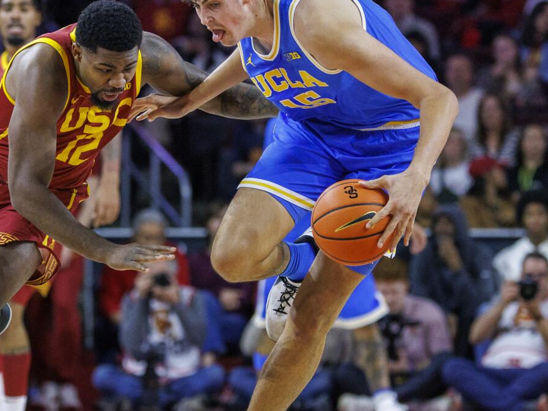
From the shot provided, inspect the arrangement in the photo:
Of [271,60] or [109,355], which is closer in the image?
[271,60]

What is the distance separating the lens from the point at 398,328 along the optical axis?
66.0 ft

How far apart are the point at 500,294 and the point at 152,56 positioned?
36.0ft

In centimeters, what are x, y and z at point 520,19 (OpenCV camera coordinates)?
(206, -156, 2634)

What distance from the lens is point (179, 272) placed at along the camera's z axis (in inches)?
827

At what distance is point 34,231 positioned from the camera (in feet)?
32.1

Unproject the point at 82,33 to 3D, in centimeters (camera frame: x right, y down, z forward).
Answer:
(-56, -50, 918)

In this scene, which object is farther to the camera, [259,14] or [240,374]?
[240,374]

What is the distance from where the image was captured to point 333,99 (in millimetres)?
9240

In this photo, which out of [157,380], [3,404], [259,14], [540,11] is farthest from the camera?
[540,11]

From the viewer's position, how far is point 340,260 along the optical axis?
8510 mm

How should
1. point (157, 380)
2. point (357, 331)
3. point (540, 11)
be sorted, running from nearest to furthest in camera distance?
point (357, 331) < point (157, 380) < point (540, 11)

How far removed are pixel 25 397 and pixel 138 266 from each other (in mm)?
5775

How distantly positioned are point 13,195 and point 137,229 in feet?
35.5

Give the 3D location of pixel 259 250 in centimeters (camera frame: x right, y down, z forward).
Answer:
(-4, 13, 932)

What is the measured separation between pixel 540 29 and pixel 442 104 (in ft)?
55.1

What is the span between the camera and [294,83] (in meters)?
9.16

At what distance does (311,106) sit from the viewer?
9.45m

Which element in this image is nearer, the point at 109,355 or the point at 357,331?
the point at 357,331

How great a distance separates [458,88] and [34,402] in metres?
4.18

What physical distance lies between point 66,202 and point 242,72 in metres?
0.98

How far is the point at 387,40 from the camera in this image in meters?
9.10

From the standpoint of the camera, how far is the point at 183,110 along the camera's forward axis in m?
10.00
